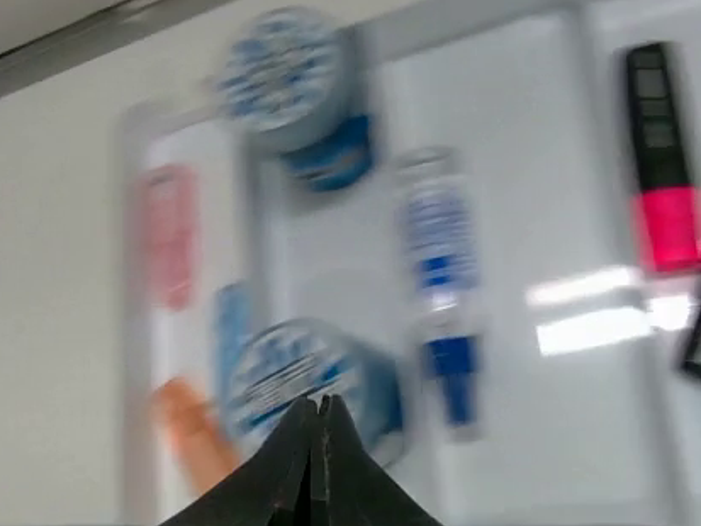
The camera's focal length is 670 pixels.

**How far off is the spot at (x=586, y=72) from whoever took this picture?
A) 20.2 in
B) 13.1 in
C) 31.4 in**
B) 13.1 in

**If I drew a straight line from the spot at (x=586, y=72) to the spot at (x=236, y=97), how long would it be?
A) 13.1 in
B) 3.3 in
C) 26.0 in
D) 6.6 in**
D) 6.6 in

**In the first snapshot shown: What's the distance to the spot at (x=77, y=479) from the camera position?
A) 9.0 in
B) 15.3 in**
B) 15.3 in

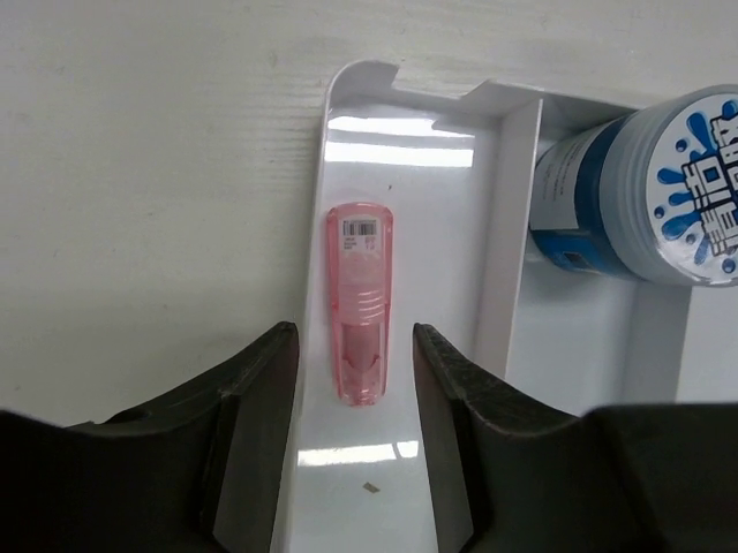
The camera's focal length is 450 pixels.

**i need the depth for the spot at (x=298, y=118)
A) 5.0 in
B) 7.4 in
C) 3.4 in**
B) 7.4 in

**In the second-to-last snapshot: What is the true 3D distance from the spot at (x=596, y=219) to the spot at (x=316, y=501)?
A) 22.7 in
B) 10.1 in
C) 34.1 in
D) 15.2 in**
B) 10.1 in

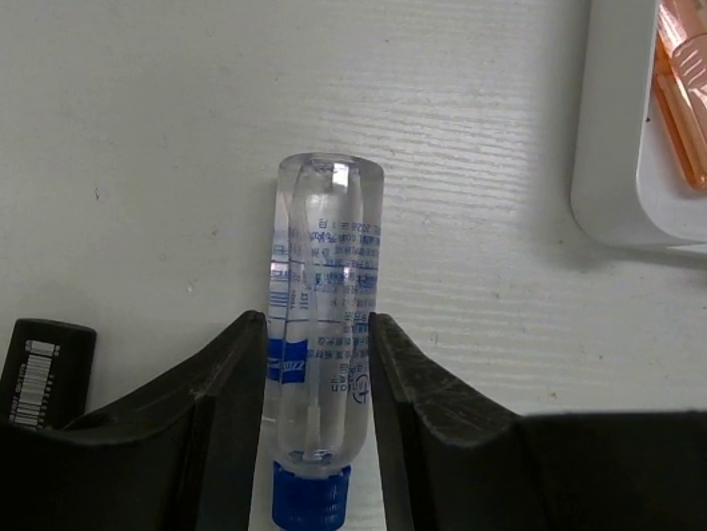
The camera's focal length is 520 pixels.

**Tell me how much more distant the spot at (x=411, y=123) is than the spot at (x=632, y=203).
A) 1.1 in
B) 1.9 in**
A) 1.1 in

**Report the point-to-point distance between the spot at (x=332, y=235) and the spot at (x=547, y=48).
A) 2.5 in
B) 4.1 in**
B) 4.1 in

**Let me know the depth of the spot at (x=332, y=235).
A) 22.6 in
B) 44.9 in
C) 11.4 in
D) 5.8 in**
D) 5.8 in

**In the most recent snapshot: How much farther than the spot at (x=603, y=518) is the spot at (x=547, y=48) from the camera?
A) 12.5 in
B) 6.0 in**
B) 6.0 in

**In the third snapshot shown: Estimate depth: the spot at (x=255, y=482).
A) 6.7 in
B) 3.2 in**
A) 6.7 in

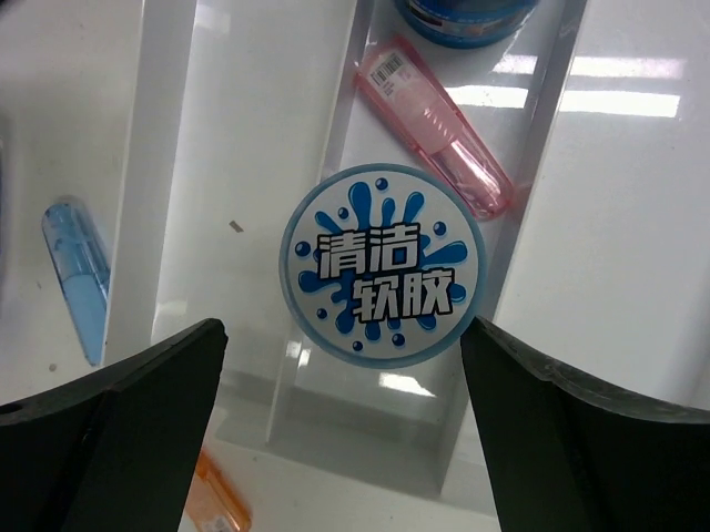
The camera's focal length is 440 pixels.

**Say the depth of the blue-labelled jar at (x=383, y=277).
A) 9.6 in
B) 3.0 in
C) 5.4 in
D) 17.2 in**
C) 5.4 in

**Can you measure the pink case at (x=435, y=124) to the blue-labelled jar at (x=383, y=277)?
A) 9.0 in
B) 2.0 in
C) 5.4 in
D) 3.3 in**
D) 3.3 in

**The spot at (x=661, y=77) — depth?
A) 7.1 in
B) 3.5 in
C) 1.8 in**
A) 7.1 in

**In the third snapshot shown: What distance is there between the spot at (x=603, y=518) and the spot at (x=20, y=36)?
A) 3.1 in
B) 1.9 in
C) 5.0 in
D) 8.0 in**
D) 8.0 in

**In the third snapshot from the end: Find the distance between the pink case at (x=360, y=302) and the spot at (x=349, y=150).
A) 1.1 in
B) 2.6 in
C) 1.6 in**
B) 2.6 in

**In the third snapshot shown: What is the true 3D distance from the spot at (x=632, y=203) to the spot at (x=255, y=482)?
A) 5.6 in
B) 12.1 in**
A) 5.6 in

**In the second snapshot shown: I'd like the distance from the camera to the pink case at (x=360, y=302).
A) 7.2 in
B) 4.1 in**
A) 7.2 in

